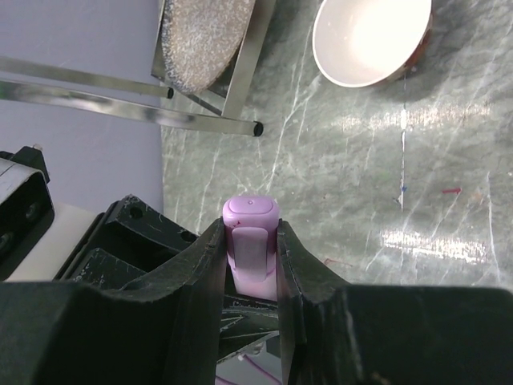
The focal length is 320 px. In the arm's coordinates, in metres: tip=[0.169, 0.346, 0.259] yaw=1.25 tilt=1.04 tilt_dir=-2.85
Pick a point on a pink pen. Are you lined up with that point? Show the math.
Pink pen: pixel (250, 216)
Spot straight below the gripper: (428, 193)
Error right in the picture ≈ 0.015 m (measured in the arm's xy plane; from this camera angle, the point appears left of the landing spot)
Error up in the picture ≈ 0.009 m (measured in the arm's xy plane; from this camera angle, the point appears below the landing spot)
Picture right, in the arm's axes = (cos(yaw), sin(yaw)) = (cos(1.25), sin(1.25)) = (0.315, 0.949)
Picture up, in the arm's axes = (-sin(yaw), cos(yaw)) = (-0.949, 0.315)
Move = error right × picture right + error up × picture up = 0.015 × (0.315, 0.949) + 0.009 × (-0.949, 0.315) = (-0.004, 0.017) m
Goal = tip + move = (0.169, 0.346) + (-0.004, 0.017) = (0.165, 0.363) m
Distance to move = √((-0.004)² + 0.017²) = 0.017 m
Lined up (within 0.02 m)? 0.017 < 0.02, so yes
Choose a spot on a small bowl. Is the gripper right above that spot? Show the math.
Small bowl: pixel (367, 42)
Spot straight below the gripper: (428, 193)
Error right in the picture ≈ -0.065 m
Error up in the picture ≈ 0.163 m
Picture right, in the arm's axes = (cos(yaw), sin(yaw)) = (cos(1.25), sin(1.25)) = (0.315, 0.949)
Picture up, in the arm's axes = (-sin(yaw), cos(yaw)) = (-0.949, 0.315)
Move = error right × picture right + error up × picture up = -0.065 × (0.315, 0.949) + 0.163 × (-0.949, 0.315) = (-0.175, -0.010) m
Goal = tip + move = (0.169, 0.346) + (-0.175, -0.010) = (-0.006, 0.336) m
Distance to move = √((-0.175)² + (-0.010)²) = 0.175 m
Lined up (within 0.02 m)? 0.175 ≥ 0.02, so no
